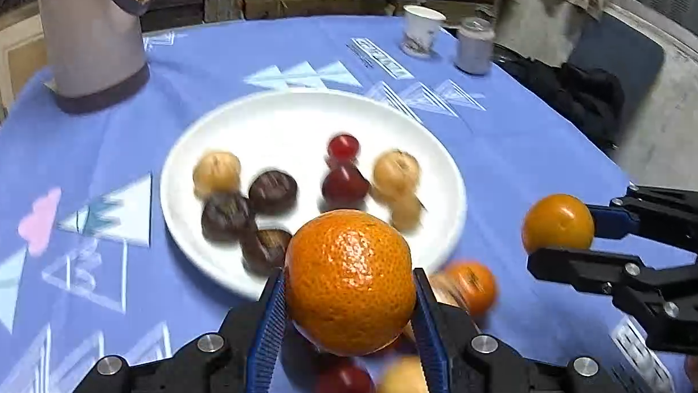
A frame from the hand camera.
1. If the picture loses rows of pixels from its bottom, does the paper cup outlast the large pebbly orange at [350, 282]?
yes
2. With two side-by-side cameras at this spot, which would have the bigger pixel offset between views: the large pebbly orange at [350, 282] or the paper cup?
the large pebbly orange
